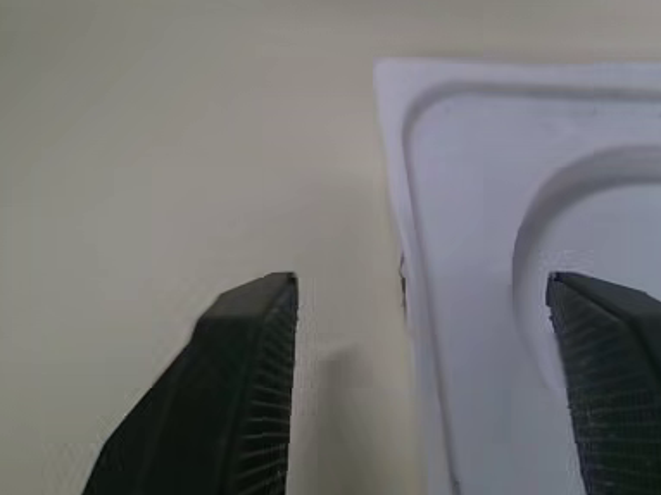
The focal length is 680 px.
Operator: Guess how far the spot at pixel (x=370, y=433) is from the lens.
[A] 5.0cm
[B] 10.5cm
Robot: [B] 10.5cm
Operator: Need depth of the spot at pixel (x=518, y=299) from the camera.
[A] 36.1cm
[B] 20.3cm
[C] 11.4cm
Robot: [C] 11.4cm
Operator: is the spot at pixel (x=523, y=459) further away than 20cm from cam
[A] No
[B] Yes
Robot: [A] No
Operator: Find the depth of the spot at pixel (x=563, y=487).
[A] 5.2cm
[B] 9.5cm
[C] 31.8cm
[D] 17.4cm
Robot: [B] 9.5cm
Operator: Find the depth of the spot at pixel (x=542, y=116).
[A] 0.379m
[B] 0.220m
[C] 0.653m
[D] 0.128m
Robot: [D] 0.128m
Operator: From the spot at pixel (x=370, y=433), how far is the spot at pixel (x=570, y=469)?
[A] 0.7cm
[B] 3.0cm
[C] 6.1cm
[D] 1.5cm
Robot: [B] 3.0cm
